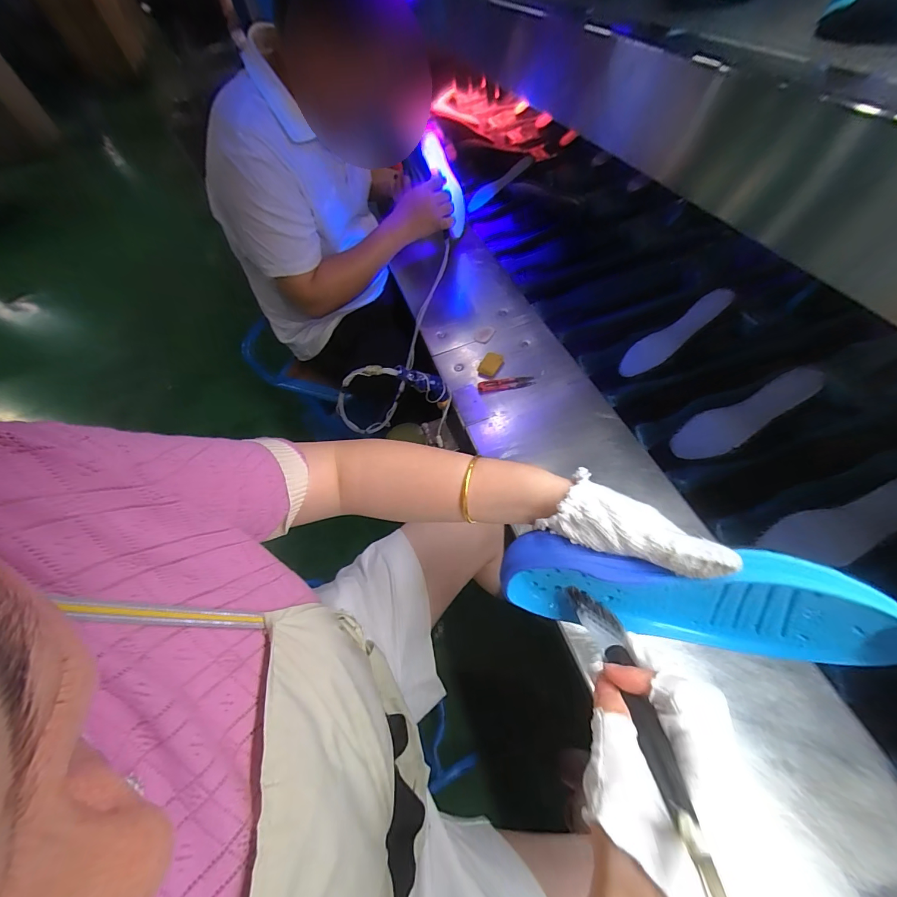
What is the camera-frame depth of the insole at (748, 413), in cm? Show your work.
Edges: (672, 453), (825, 379)
Real size parallel to the image plane ≈ 26.2 cm
Size in pixels = sqrt((825 - 672)^2 + (453 - 379)^2) = 170 px
Focal length ≈ 390 px
Depth = focal length * real size / size in pixels = 390 * 26.2 / 170 = 60.1 cm
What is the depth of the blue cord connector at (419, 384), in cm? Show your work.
Edges: (397, 366), (447, 400)
Real size parallel to the image plane ≈ 10.0 cm
Size in pixels = sqrt((447 - 397)^2 + (400 - 366)^2) = 60 px
Depth = focal length * real size / size in pixels = 390 * 10.0 / 60 = 65.0 cm
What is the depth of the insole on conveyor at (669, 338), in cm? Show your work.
Edges: (619, 374), (734, 295)
Real size parallel to the image plane ≈ 25.9 cm
Size in pixels = sqrt((734 - 619)^2 + (374 - 295)^2) = 140 px
Depth = focal length * real size / size in pixels = 390 * 25.9 / 140 = 72.2 cm
